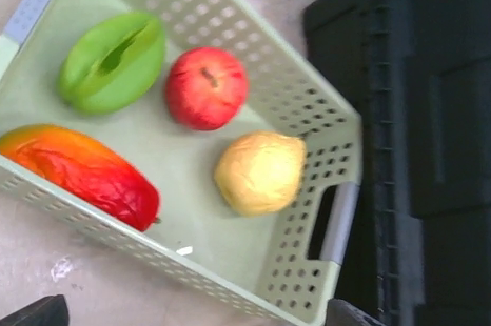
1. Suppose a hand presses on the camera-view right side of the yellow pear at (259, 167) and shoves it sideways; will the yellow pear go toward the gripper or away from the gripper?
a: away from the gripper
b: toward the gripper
b: toward the gripper
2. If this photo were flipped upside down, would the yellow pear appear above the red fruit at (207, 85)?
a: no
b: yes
b: yes
